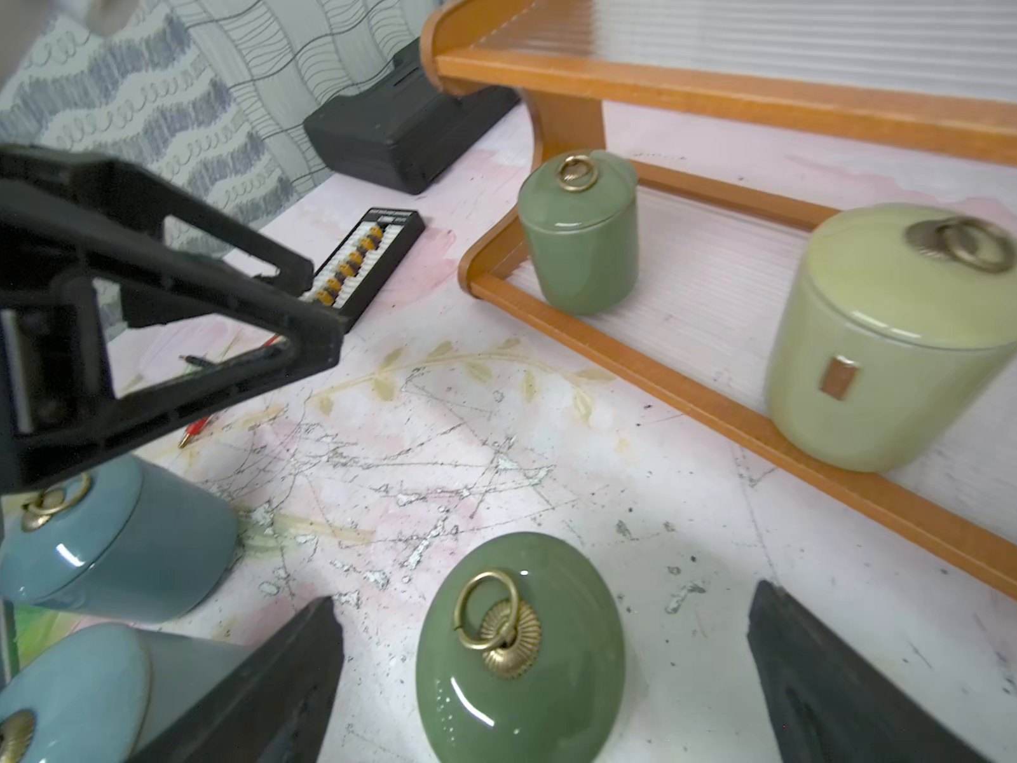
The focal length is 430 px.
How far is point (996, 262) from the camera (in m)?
0.146
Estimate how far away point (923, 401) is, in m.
0.163
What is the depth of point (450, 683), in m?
0.141
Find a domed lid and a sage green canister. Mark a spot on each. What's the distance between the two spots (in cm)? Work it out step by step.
Domed lid: pixel (525, 701), depth ≈ 13.4 cm
Sage green canister: pixel (580, 192), depth ≈ 24.4 cm
Difference in the image plane ≈ 19.4 cm
Depth difference = 24.4 − 13.4 = 11.0 cm
Total distance = √(difference in the image plane² + depth difference²) = √(19.4² + 11.0²) = 22.3 cm
